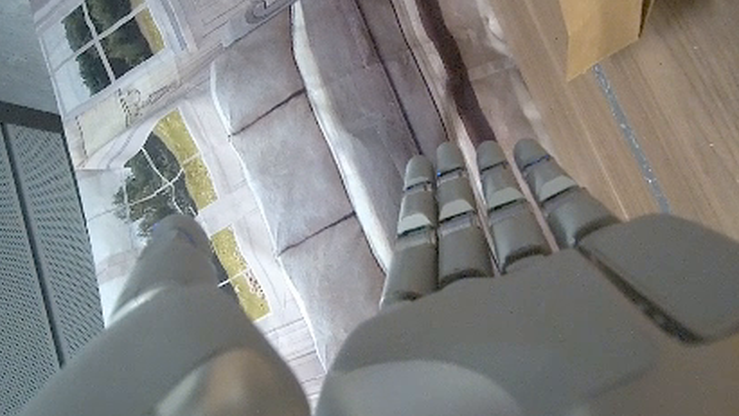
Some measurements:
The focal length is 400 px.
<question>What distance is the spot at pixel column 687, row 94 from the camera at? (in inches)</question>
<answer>I'd say 8.0 inches.</answer>
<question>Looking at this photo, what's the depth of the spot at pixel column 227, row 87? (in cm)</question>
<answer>The spot at pixel column 227, row 87 sits about 65.5 centimeters away.</answer>
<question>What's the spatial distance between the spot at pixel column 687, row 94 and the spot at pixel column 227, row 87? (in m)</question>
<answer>approx 0.614 meters</answer>
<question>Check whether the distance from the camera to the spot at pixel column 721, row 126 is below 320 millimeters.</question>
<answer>yep</answer>
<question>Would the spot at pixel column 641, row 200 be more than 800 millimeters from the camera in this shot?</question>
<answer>nope</answer>
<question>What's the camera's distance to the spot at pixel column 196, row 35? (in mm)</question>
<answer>Maybe 777 millimeters.</answer>
